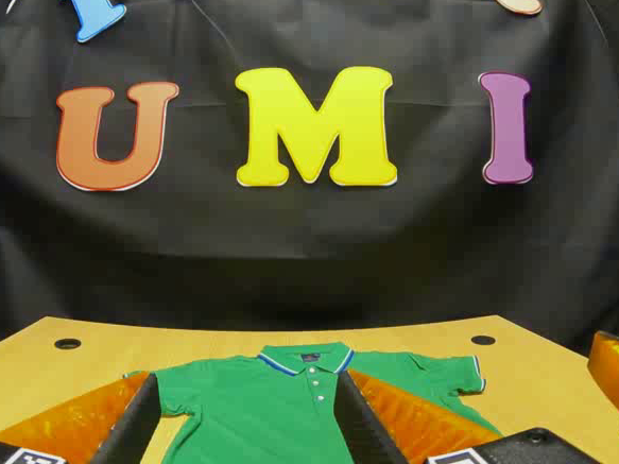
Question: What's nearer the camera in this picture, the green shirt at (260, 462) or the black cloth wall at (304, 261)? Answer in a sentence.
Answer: Of the green shirt at (260, 462) and the black cloth wall at (304, 261), nearest the camera position is the green shirt.

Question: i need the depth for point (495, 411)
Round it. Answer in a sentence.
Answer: The depth of point (495, 411) is 0.35 m.

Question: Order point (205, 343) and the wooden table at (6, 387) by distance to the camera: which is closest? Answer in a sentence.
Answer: In this photo, of point (205, 343) and the wooden table at (6, 387), the one closer to the camera is the wooden table at (6, 387).

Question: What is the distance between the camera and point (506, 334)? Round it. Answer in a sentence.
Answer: From the lens, point (506, 334) is about 0.62 m away.

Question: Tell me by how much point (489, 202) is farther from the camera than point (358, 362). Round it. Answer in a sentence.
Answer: Along the optical axis, point (489, 202) is offset behind point (358, 362) by 0.21 m.

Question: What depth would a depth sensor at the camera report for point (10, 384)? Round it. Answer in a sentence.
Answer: The distance between the lens and point (10, 384) is 0.31 m.

